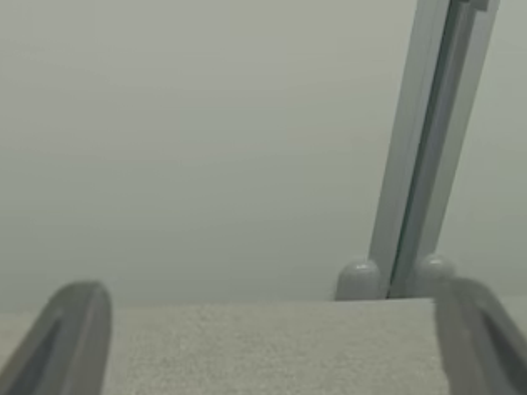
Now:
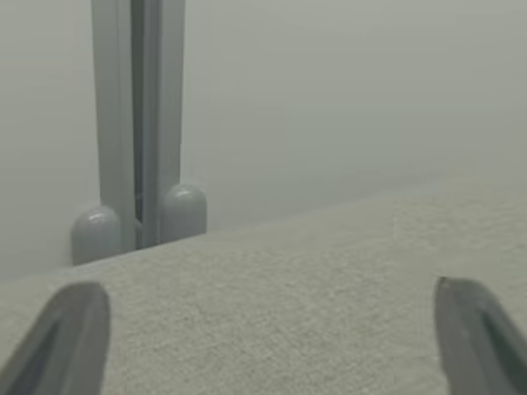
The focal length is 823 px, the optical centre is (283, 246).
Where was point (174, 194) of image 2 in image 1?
[428, 261]
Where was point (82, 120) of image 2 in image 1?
[370, 188]
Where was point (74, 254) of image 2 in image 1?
[338, 295]
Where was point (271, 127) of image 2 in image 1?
[522, 220]
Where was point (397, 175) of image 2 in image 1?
out of view
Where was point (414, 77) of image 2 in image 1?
out of view
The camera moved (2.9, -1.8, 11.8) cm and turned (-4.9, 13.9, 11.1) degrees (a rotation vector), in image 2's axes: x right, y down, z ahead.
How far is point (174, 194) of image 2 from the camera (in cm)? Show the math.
In image 1: (428, 261)
Lens distortion: small
Without the rotation = (428, 261) rotated by (4.9, -13.9, -11.1) degrees = (221, 182)
Shift in x = 221 - 174 = 47 px
Pixels from centre = 221 - 283 = -62 px
Depth = (focal length · move right - pixels from centre · move ahead) / shift = (823 · 2.9 - (-62) · 11.8) / 47 = (2386.7 - (-731.6)) / 47 = 3118.3 / 47 = 66.3 cm
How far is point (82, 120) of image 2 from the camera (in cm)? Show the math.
In image 1: (370, 188)
Lens distortion: small
Without the rotation = (370, 188) rotated by (4.9, -13.9, -11.1) degrees = (150, 120)
Shift in x = 150 - 82 = 68 px
Pixels from centre = 150 - 283 = -133 px
Depth = (focal length · move right - pixels from centre · move ahead) / shift = (823 · 2.9 - (-133) · 11.8) / 68 = (2386.7 - (-1569.4)) / 68 = 3956.1 / 68 = 58.2 cm
